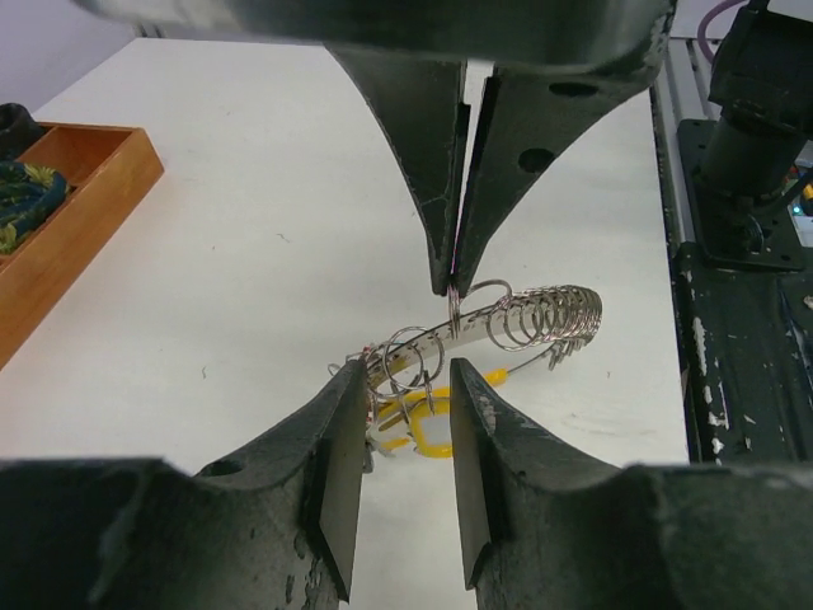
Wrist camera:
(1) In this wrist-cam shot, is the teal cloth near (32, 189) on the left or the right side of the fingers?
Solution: Left, no doubt.
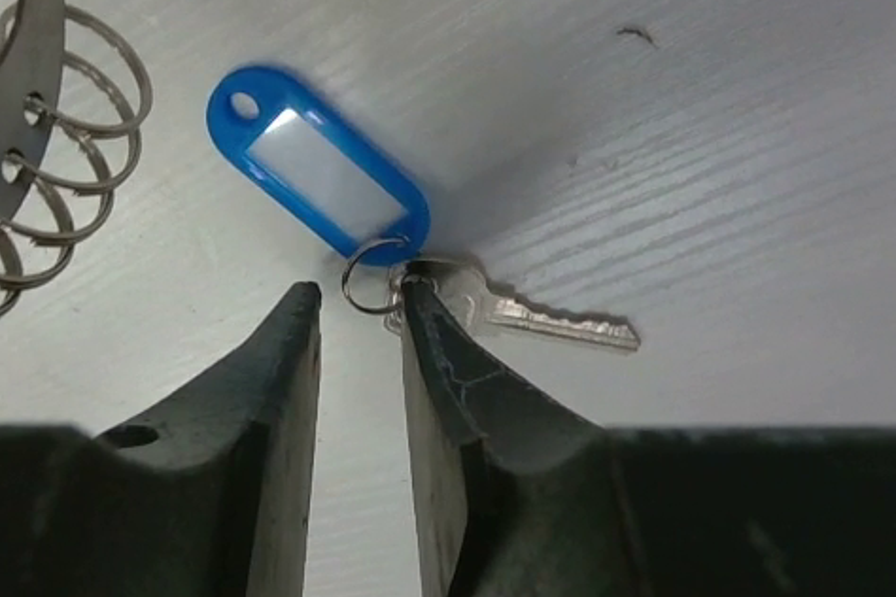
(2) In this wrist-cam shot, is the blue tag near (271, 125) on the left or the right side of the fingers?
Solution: Left, no doubt.
